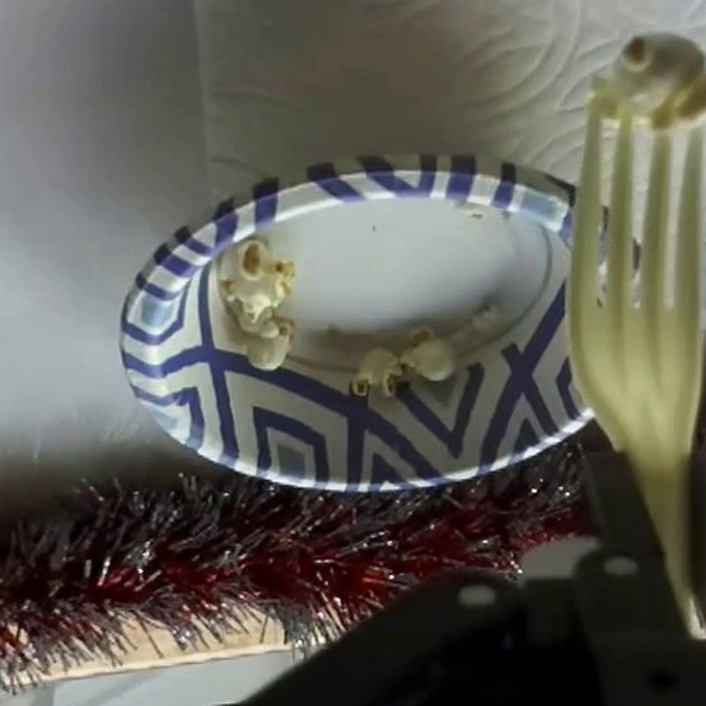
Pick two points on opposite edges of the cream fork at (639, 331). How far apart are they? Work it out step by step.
Actual span ~ 2.1 cm
Opposite edges: (571, 329), (699, 334)
Span in pixels = sqrt((699 - 571)**2 + (334 - 329)**2) = 128 px
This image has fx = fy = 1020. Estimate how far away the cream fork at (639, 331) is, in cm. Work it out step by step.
Depth = focal length * actual span / span in pixels = 1020 * 2.1 / 128 = 16.7 cm
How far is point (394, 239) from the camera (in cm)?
29.9
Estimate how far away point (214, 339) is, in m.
0.307
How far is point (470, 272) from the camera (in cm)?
31.7
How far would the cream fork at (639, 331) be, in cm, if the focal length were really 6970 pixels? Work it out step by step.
Depth = focal length * actual span / span in pixels = 6970 * 2.1 / 128 = 114.4 cm
